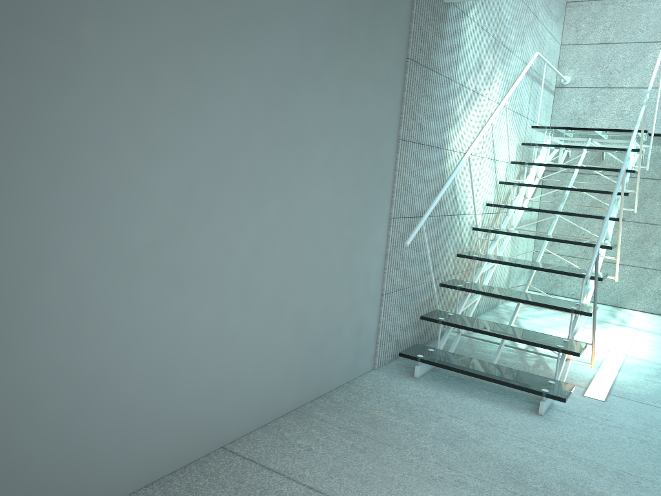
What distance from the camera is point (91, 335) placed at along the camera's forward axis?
1.54 m

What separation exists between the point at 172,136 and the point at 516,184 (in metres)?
2.94

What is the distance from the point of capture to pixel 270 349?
2240 mm

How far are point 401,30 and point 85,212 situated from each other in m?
1.88

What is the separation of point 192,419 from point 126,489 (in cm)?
29

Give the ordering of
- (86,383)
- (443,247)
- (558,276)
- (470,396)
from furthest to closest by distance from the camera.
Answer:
(558,276)
(443,247)
(470,396)
(86,383)

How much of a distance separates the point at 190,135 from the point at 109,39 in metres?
0.37

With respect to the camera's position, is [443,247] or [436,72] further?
[443,247]

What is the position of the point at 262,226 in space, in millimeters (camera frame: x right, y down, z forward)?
(-249, -7, 2092)

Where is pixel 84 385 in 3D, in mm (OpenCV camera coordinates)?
(-664, 424, 1546)

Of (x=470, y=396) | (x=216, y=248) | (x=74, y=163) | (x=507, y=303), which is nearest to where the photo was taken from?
(x=74, y=163)

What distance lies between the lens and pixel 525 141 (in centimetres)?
492

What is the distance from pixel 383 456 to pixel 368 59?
166cm

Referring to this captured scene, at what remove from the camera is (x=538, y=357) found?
11.6 feet

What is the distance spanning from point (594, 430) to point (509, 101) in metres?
2.64

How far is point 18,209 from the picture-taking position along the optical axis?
1329mm

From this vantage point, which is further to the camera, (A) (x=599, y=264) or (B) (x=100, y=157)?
(A) (x=599, y=264)

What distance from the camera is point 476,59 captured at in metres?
3.66

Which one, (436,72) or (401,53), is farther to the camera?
(436,72)

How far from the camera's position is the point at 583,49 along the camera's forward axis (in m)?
5.43

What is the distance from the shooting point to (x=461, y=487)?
195 centimetres

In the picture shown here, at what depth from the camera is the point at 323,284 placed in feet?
8.21

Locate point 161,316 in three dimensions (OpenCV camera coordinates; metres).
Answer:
(-0.52, 0.27, 1.74)
